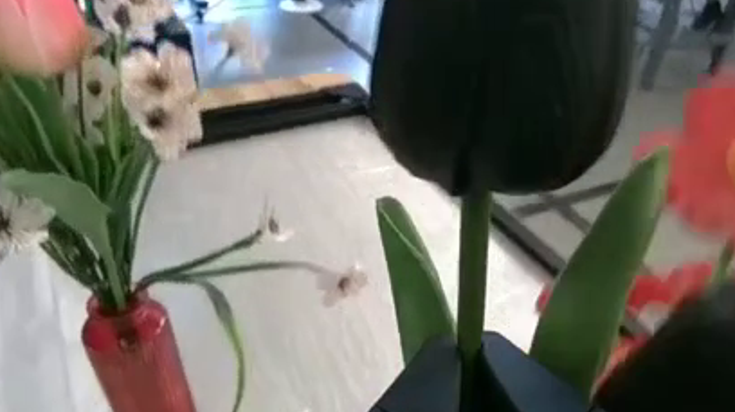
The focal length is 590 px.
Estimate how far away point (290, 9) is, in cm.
357.3
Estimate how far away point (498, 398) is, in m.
0.08
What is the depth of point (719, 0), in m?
3.16
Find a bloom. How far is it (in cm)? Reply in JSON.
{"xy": [29, 26], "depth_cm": 20.7}
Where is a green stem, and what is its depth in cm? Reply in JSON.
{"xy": [478, 202], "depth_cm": 9.5}
